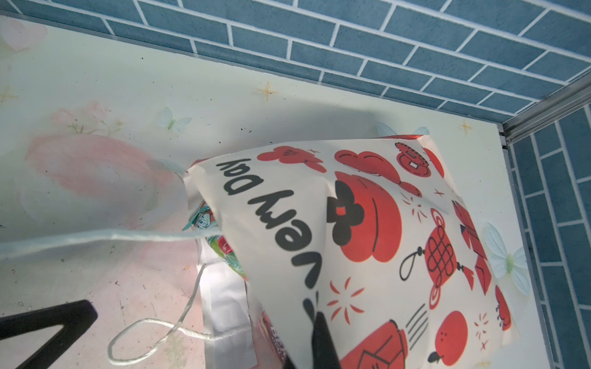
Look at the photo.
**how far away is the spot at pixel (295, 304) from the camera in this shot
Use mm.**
74 mm

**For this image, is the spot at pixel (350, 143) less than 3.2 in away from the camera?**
No

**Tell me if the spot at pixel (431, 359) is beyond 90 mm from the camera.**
Yes

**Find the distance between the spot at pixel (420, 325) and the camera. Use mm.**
120 mm

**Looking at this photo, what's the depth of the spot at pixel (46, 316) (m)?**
0.126 m

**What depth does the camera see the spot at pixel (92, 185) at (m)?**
0.286 m

